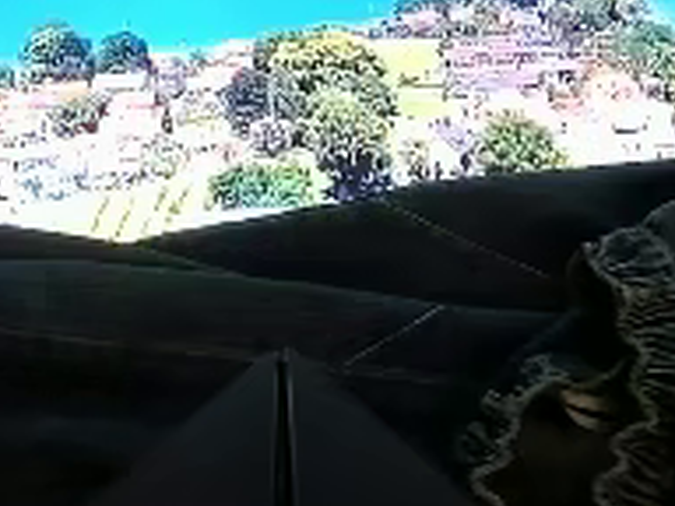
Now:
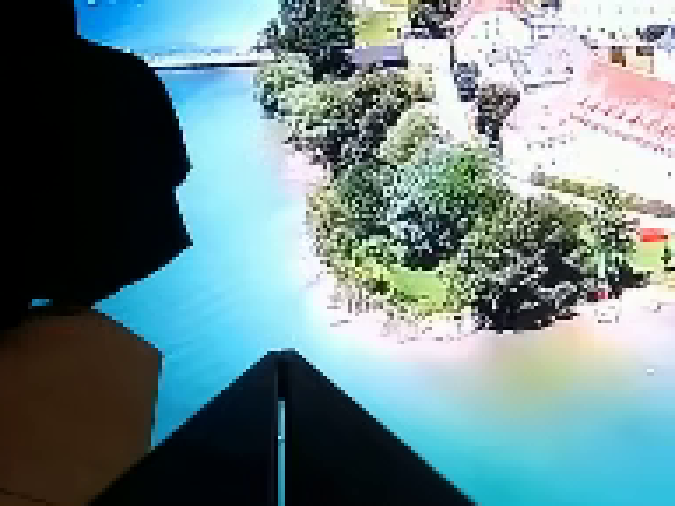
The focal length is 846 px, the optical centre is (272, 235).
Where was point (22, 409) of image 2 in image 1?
out of view
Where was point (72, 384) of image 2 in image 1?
out of view
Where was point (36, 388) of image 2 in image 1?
out of view
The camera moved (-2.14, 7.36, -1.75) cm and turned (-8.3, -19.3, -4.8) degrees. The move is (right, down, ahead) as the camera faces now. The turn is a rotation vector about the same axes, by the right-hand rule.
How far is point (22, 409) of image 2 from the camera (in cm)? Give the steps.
Match in image 1: out of view, so can't triangulate
Estimated depth ≈ 45.1 cm
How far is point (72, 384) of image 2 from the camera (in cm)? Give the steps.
Match in image 1: out of view, so can't triangulate
Estimated depth ≈ 46.1 cm
